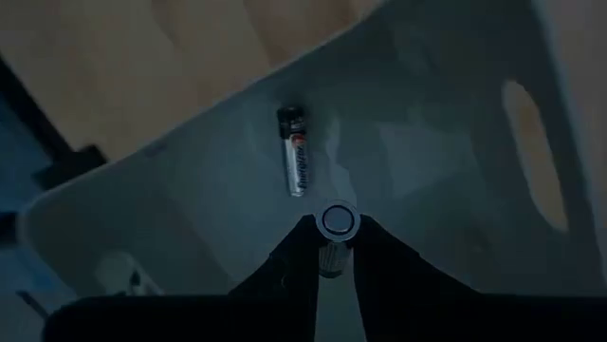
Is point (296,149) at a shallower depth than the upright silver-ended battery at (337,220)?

no

